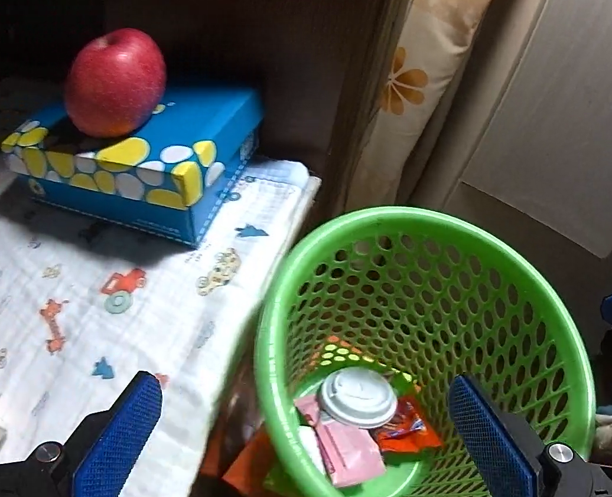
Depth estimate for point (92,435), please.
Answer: 7.0cm
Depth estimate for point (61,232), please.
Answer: 29.3cm
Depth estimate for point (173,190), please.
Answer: 24.1cm
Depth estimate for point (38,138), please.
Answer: 25.3cm
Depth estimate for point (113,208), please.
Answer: 28.3cm
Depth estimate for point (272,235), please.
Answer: 30.9cm
